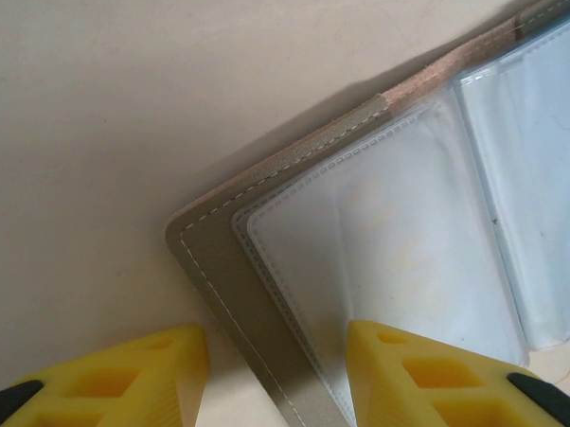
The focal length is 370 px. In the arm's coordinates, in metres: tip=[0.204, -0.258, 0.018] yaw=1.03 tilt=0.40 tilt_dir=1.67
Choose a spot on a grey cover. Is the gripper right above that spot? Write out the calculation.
Grey cover: pixel (220, 257)
Spot straight below the gripper: (273, 338)
Error right in the picture: about -0.012 m
Error up in the picture: about 0.023 m
Picture right, in the arm's axes = (cos(yaw), sin(yaw)) = (cos(1.03), sin(1.03)) = (0.515, 0.857)
Picture up, in the arm's axes = (-sin(yaw), cos(yaw)) = (-0.857, 0.515)
Move = error right * picture right + error up * picture up = -0.012 * (0.515, 0.857) + 0.023 * (-0.857, 0.515) = (-0.026, 0.002) m
Target = tip + move = (0.204, -0.258) + (-0.026, 0.002) = (0.178, -0.256) m
Distance to move = sqrt((-0.026)^2 + 0.002^2) = 0.026 m
Lined up (within 0.02 m)? 0.026 >= 0.02, so no
